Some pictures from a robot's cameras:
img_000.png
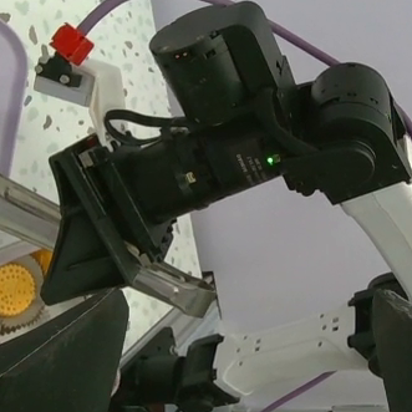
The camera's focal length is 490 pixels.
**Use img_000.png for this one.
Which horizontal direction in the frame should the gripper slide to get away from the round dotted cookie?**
Right.

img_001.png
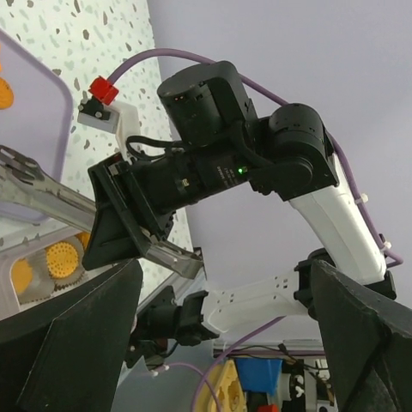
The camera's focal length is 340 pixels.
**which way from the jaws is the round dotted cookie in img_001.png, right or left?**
Left.

